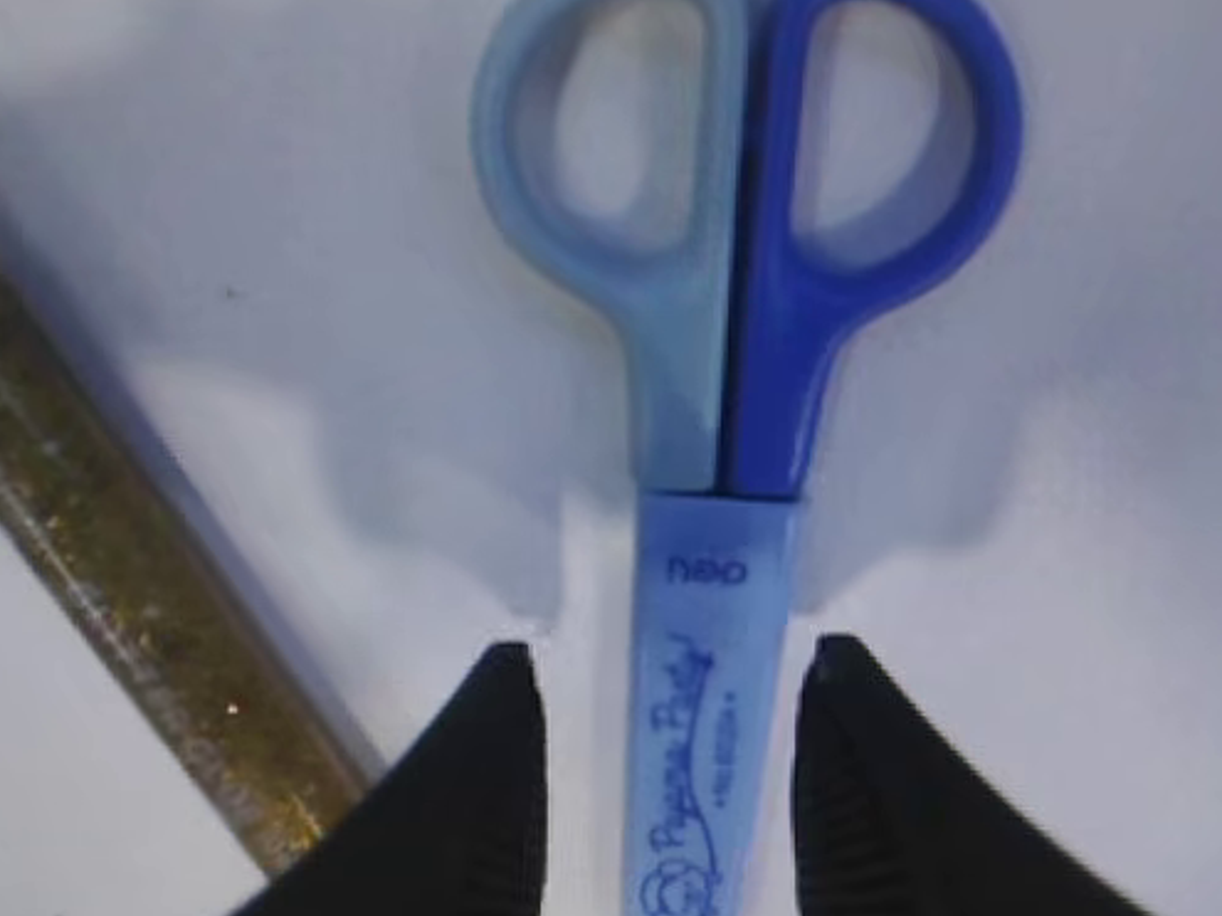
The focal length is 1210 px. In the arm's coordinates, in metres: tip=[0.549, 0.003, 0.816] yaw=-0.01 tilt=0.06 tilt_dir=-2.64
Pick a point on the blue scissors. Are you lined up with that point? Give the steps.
Blue scissors: pixel (731, 341)
Going straight down, the gripper lands at: (666, 614)
Offset right in the image ≈ 0.006 m
Offset up in the image ≈ 0.030 m
Image right, in the arm's axes = (cos(yaw), sin(yaw)) = (cos(-0.01), sin(-0.01)) = (1.000, -0.010)
Image up, in the arm's axes = (-sin(yaw), cos(yaw)) = (0.010, 1.000)
Move = offset right × image right + offset up × image up = 0.006 × (1.000, -0.010) + 0.030 × (0.010, 1.000) = (0.006, 0.030) m
New position = tip + move = (0.549, 0.003) + (0.006, 0.030) = (0.555, 0.033) m
Distance to move = √(0.006² + 0.030²) = 0.031 m
Lined up (within 0.02 m)? 0.031 ≥ 0.02, so no
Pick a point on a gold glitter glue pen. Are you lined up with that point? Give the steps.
Gold glitter glue pen: pixel (114, 544)
Going straight down, the gripper lands at: (666, 614)
Offset right in the image ≈ -0.057 m
Offset up in the image ≈ 0.008 m
Image right, in the arm's axes = (cos(yaw), sin(yaw)) = (cos(-0.01), sin(-0.01)) = (1.000, -0.010)
Image up, in the arm's axes = (-sin(yaw), cos(yaw)) = (0.010, 1.000)
Move = offset right × image right + offset up × image up = -0.057 × (1.000, -0.010) + 0.008 × (0.010, 1.000) = (-0.057, 0.009) m
New position = tip + move = (0.549, 0.003) + (-0.057, 0.009) = (0.492, 0.012) m
Distance to move = √((-0.057)² + 0.009²) = 0.058 m
Lined up (within 0.02 m)? 0.058 ≥ 0.02, so no
